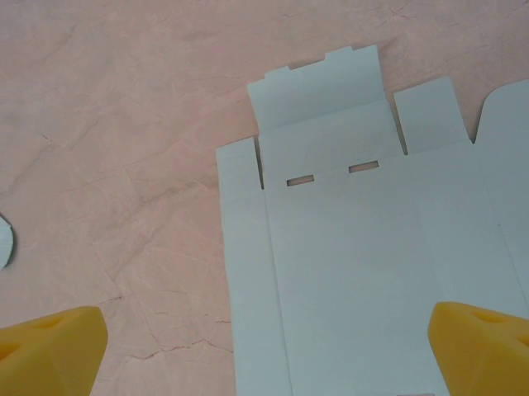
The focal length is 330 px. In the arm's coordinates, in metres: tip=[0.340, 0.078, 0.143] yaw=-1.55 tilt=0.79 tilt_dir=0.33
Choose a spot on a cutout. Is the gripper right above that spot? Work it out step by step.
Cutout: at (306, 179)
Going straight down, the gripper lands at: (324, 306)
Offset right in the image ≈ -0.008 m
Offset up in the image ≈ 0.089 m
Image right, in the arm's axes = (cos(yaw), sin(yaw)) = (cos(-1.55), sin(-1.55)) = (0.021, -1.000)
Image up, in the arm's axes = (-sin(yaw), cos(yaw)) = (1.000, 0.021)
Move = offset right × image right + offset up × image up = -0.008 × (0.021, -1.000) + 0.089 × (1.000, 0.021) = (0.089, 0.010) m
Target = tip + move = (0.340, 0.078) + (0.089, 0.010) = (0.429, 0.088) m
Distance to move = √(0.089² + 0.010²) = 0.090 m
Lined up (within 0.02 m)? 0.090 ≥ 0.02, so no
